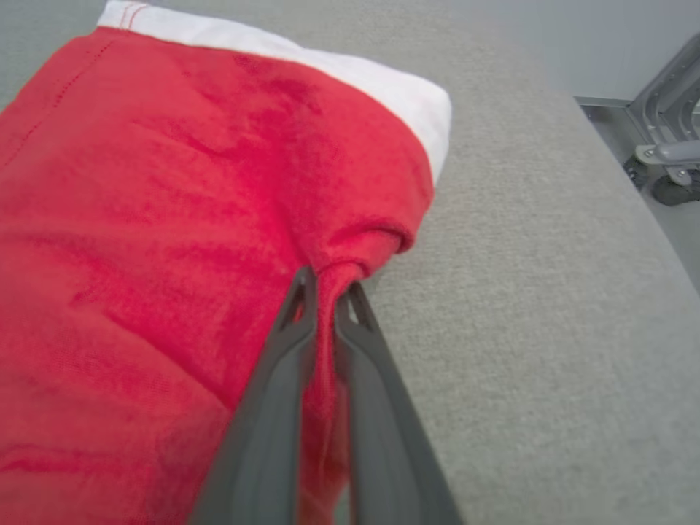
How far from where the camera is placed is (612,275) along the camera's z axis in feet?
0.505

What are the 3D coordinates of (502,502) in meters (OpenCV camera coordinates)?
(0.046, 0.074, 0.110)

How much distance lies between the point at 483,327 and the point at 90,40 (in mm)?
217

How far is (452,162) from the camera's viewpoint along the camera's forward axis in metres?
0.169

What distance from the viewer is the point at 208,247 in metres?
0.119

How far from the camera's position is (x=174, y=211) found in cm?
12.3

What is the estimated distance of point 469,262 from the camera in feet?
0.479

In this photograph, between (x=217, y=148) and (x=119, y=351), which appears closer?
(x=119, y=351)

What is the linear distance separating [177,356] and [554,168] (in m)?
0.186

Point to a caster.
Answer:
[671,187]

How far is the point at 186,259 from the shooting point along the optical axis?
11.6cm

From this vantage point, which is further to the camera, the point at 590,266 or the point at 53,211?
the point at 590,266

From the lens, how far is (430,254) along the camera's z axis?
0.145 metres

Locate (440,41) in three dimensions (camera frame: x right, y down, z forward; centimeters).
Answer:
(5.4, -13.5, 21.6)

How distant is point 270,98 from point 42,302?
0.358 ft

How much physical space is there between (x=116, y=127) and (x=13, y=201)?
45 millimetres

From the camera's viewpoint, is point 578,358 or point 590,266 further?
point 590,266

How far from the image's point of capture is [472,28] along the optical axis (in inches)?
9.05
